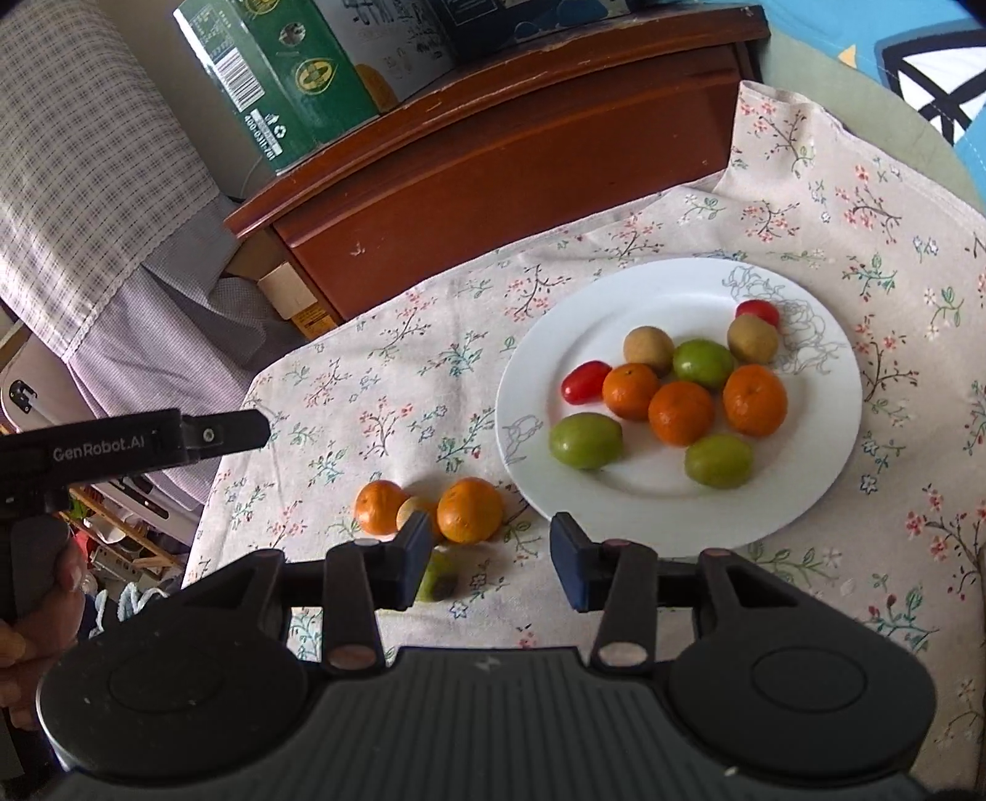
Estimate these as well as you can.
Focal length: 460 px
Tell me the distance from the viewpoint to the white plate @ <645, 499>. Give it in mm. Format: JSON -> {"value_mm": 200}
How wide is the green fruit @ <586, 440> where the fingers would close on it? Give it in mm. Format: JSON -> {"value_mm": 35}
